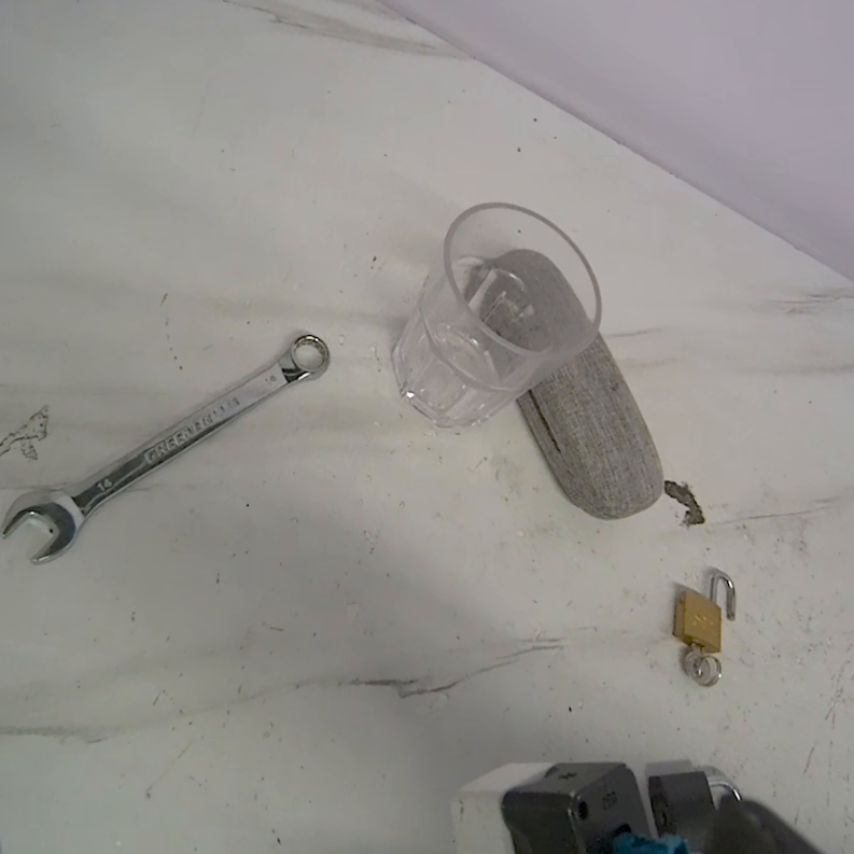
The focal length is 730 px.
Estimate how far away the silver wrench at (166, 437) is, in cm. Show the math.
Real size ≈ 15.9 cm
Endpoints: (46, 520), (314, 336)
Size in pixels = √((314 − 46)² + (520 − 336)²) = 325 px
Distance = focal length × real size / size in pixels = 730 × 15.9 / 325 = 35.7 cm
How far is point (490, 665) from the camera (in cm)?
35.5
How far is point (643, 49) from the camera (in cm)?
54.3
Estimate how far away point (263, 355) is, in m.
0.383
